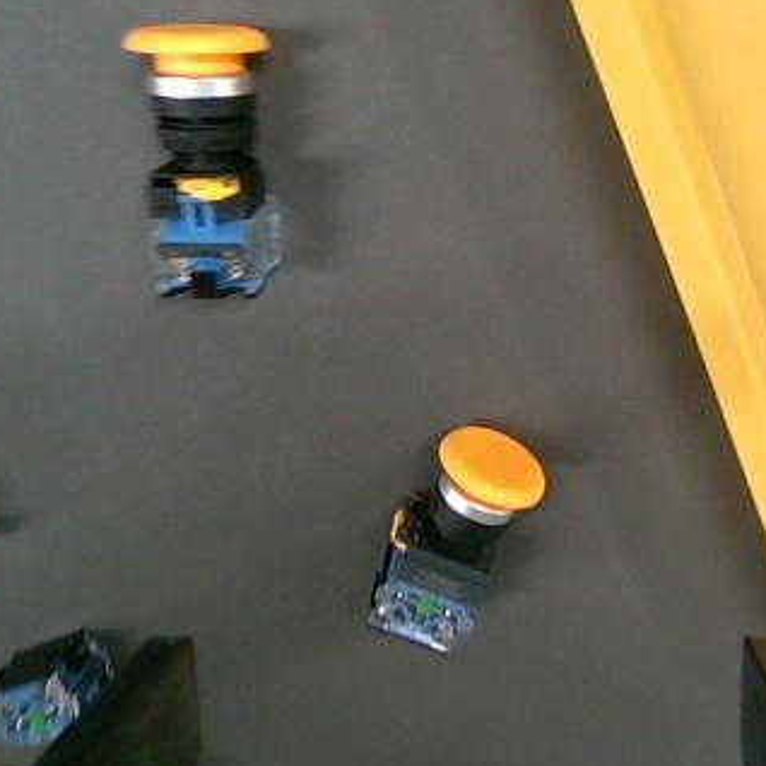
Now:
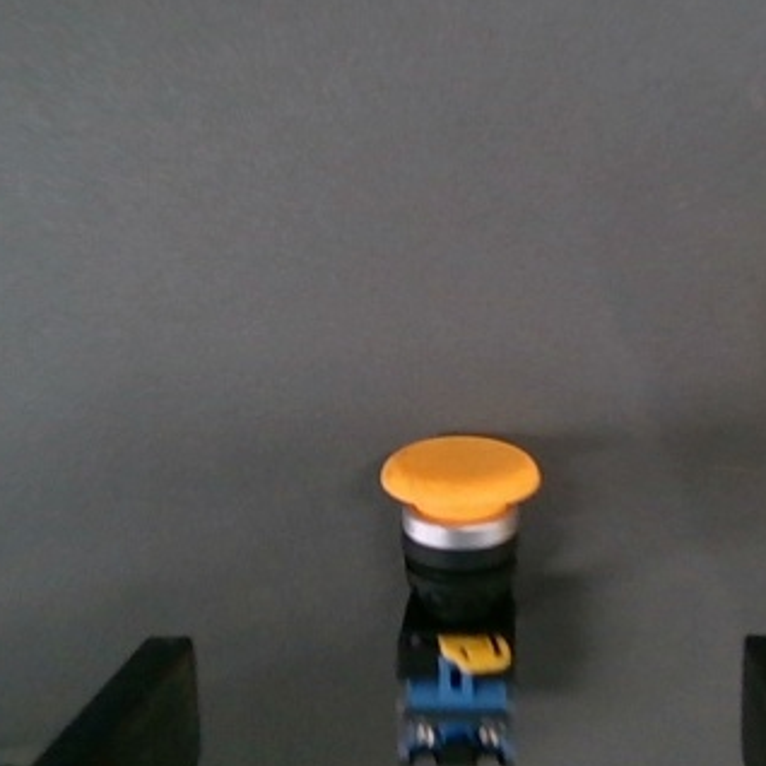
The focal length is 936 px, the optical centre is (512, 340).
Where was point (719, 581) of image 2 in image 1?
[448, 162]
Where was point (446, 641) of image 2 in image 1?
[189, 182]
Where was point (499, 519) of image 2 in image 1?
[229, 75]
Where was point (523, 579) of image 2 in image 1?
[279, 160]
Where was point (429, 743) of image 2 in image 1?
[185, 276]
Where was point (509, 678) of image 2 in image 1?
[247, 217]
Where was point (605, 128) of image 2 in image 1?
out of view
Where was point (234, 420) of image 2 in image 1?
[11, 9]
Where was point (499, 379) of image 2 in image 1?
out of view
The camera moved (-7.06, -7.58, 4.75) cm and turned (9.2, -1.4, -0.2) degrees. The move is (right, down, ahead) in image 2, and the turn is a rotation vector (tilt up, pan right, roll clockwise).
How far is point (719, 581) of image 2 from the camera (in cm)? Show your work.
Match in image 1: (448, 162)
Lens distortion: small
With the camera's turn undone = (448, 162) rotated by (-9.2, 1.4, 0.2) degrees = (472, 314)
Shift in y = 314 - 581 = -267 px
Pixels from centre = 314 - 340 = -26 px
Depth = (focal length * move down - pixels from centre * move ahead) / shift = (936 * (-7.58) - (-26) * 4.75) / (-267) = (-7094.88 - (-123.5)) / (-267) = -6971.38 / (-267) = 26.1 cm
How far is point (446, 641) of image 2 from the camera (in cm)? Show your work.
Match in image 1: (189, 182)
Lens distortion: small
With the camera's turn undone = (189, 182) rotated by (-9.2, 1.4, 0.2) degrees = (219, 333)
Shift in y = 333 - 641 = -308 px
Pixels from centre = 333 - 340 = -7 px
Depth = (focal length * move down - pixels from centre * move ahead) / shift = (936 * (-7.58) - (-7) * 4.75) / (-308) = (-7094.88 - (-33.25)) / (-308) = -7061.63 / (-308) = 22.9 cm
